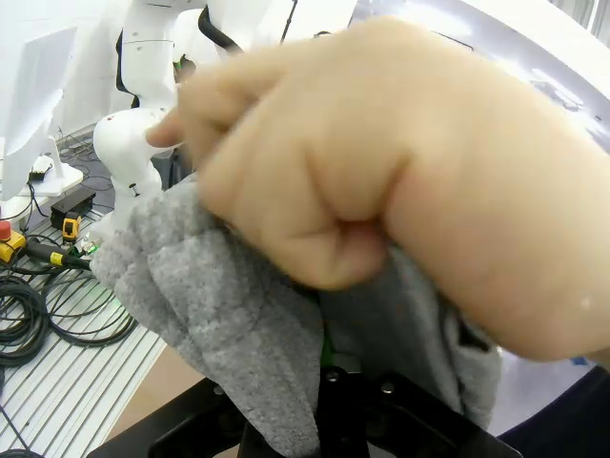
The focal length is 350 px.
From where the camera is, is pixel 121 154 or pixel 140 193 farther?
pixel 140 193

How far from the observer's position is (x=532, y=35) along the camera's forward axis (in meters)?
2.755

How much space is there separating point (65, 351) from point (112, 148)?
1.345 ft

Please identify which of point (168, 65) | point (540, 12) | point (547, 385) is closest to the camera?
point (168, 65)

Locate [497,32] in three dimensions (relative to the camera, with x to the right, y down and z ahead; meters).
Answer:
(2.546, -2.705, 3.489)

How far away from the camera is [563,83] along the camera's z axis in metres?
3.643

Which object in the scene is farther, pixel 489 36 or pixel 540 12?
pixel 489 36

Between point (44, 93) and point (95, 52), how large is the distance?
268.0 centimetres

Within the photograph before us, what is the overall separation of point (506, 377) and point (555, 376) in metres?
0.649

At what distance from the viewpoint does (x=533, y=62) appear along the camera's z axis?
11.972ft

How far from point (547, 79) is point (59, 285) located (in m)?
5.793

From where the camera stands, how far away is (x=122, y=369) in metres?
0.569

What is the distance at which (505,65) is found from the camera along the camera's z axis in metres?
4.055

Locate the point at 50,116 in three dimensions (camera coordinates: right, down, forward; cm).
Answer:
(-72.4, -34.1, 74.5)

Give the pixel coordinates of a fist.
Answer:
(400, 191)

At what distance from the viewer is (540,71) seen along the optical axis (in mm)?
3734

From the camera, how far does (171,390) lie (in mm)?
431

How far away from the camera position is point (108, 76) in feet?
9.580

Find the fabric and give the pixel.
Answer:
(229, 305)
